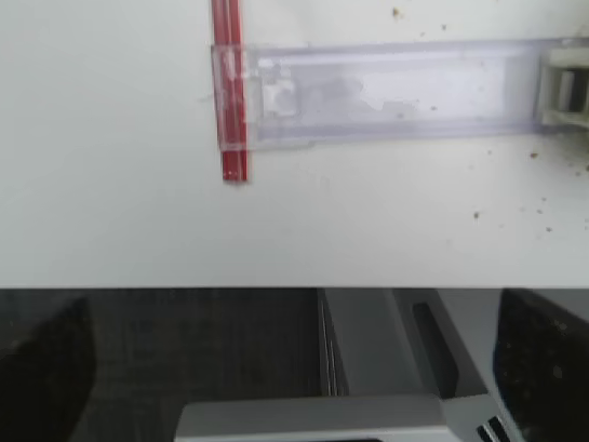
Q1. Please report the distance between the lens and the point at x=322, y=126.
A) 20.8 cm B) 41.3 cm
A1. A

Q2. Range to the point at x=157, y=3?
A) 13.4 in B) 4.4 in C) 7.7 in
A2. C

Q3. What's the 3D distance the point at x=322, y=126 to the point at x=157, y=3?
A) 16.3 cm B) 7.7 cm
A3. B

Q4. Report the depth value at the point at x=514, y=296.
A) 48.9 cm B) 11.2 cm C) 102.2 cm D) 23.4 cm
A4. B

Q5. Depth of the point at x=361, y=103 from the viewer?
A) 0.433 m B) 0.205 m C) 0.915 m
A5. B

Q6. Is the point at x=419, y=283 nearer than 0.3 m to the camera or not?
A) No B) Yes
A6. B

